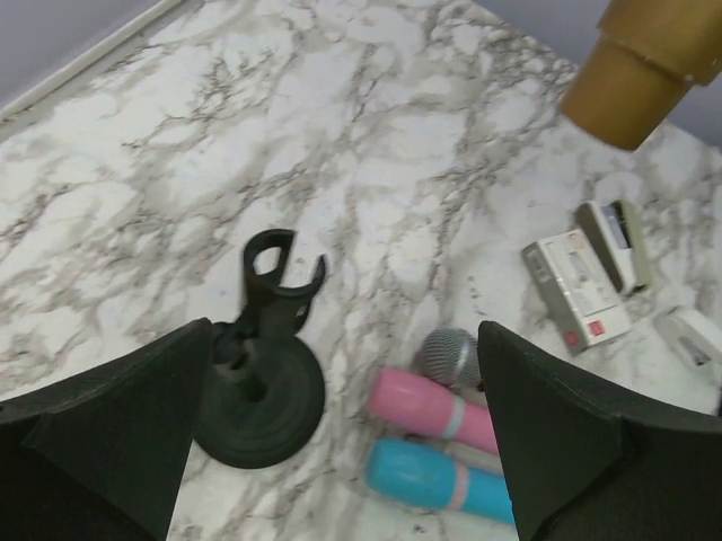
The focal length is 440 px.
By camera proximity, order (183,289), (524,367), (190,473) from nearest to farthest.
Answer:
(524,367) → (190,473) → (183,289)

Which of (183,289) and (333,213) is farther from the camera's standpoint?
(333,213)

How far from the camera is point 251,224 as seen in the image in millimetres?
416

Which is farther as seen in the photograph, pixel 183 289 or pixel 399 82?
pixel 399 82

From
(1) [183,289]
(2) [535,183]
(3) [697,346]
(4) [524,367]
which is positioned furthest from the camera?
(2) [535,183]

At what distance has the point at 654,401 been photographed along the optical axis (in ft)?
0.274

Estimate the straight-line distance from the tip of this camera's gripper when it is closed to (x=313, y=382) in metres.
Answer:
0.223

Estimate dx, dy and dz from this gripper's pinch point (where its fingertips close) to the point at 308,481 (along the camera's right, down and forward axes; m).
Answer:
(-0.037, 0.142, 0.193)

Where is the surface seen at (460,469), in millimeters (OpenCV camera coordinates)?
(72, 145, 331)

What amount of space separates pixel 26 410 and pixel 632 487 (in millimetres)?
98

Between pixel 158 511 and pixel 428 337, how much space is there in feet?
0.931

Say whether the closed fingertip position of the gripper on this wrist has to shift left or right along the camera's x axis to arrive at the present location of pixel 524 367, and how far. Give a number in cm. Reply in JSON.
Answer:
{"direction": "right", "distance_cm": 4.5}

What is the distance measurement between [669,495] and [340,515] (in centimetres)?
32.5

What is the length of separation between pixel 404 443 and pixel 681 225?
43.1 cm

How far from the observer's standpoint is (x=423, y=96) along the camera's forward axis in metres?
0.518

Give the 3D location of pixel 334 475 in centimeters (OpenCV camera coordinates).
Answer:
(-2.4, 15.7, 34.8)

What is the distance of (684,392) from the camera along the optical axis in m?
0.432

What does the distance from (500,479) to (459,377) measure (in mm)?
83

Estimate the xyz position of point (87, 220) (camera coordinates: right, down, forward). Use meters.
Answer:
(-0.247, -0.050, 0.389)

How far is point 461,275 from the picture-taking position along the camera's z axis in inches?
17.18

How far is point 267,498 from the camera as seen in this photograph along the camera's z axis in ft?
1.093

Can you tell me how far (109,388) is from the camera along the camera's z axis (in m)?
0.089

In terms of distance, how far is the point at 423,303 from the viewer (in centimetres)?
41.7

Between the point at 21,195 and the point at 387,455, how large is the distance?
1.263 feet

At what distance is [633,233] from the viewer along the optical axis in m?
0.461

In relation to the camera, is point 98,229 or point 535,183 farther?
point 535,183

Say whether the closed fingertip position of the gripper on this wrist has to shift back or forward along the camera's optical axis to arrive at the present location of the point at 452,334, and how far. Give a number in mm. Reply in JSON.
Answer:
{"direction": "forward", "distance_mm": 215}
